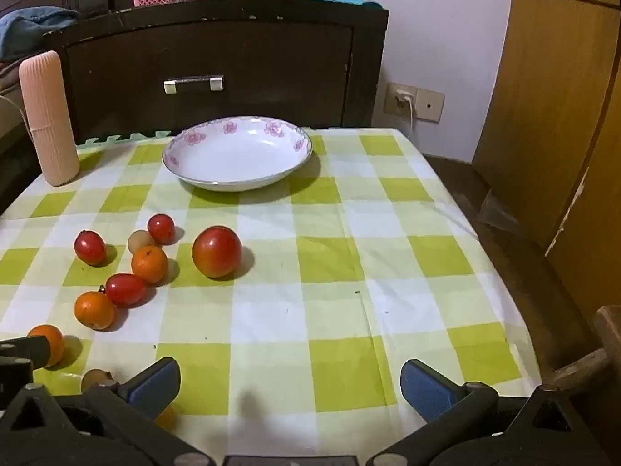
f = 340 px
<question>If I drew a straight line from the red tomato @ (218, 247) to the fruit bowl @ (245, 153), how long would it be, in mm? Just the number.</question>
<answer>213</answer>
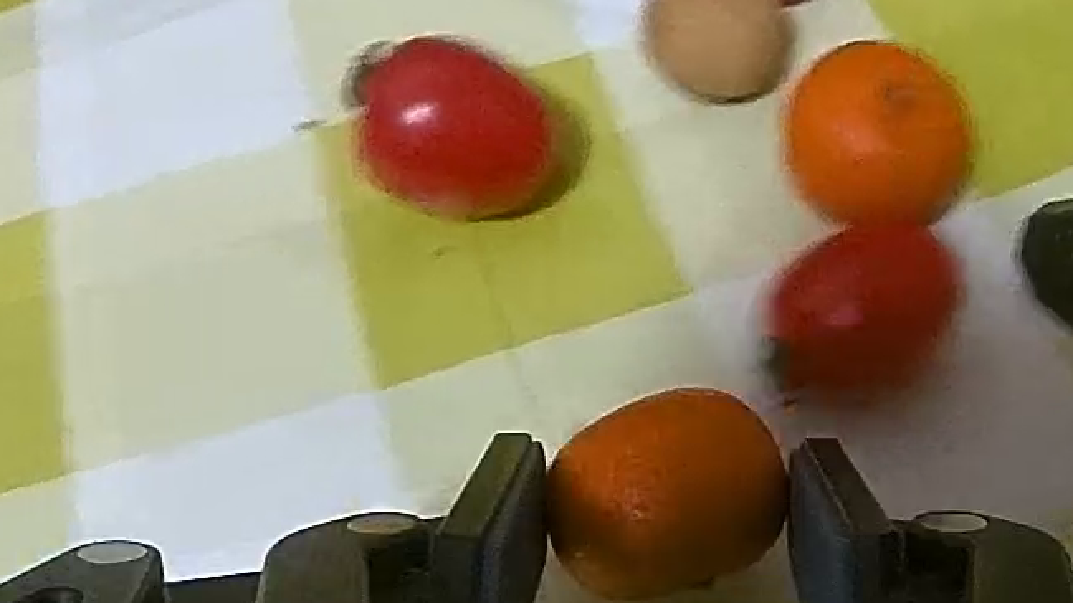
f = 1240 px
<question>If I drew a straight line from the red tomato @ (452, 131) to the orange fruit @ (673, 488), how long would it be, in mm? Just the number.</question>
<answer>82</answer>
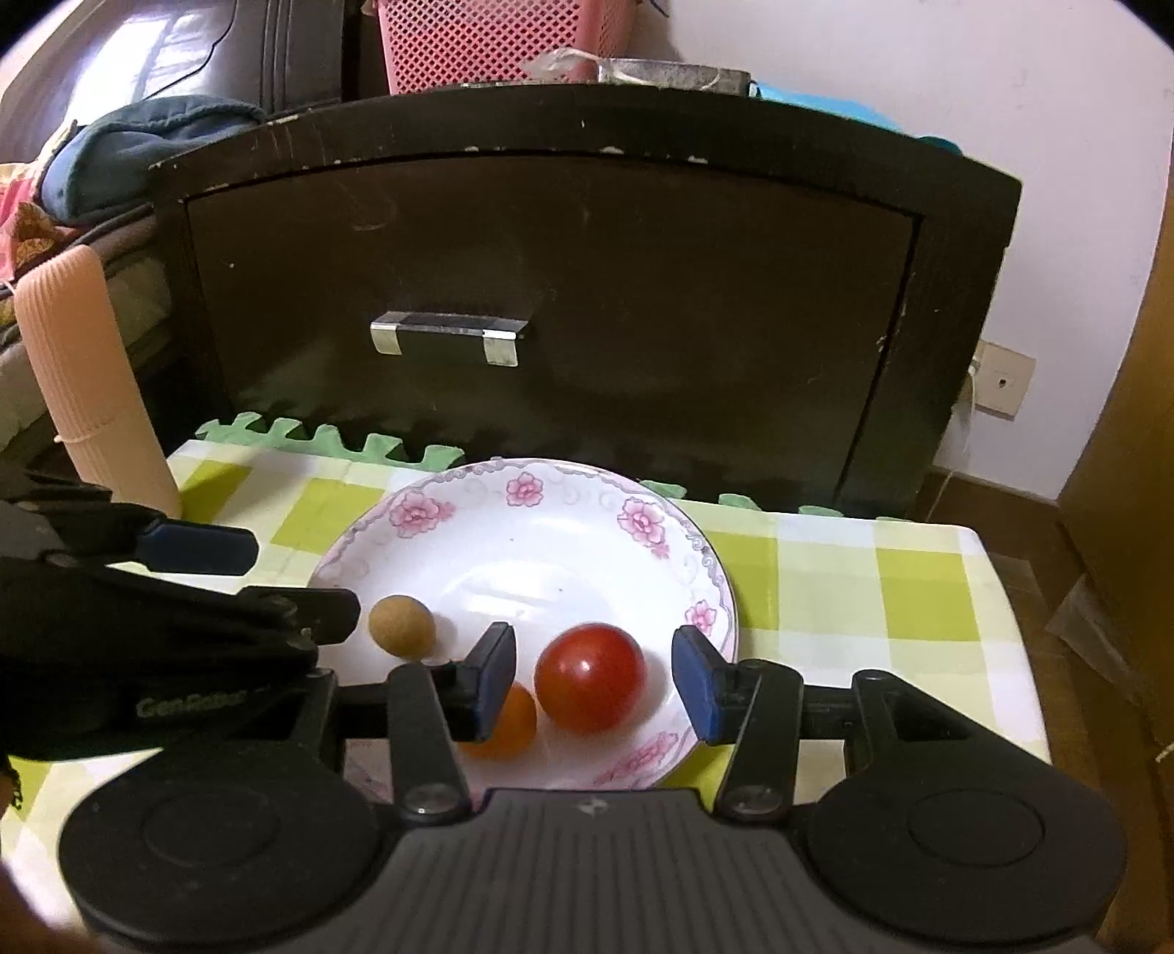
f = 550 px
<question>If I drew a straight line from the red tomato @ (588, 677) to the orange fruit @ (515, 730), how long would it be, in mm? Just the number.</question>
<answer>32</answer>
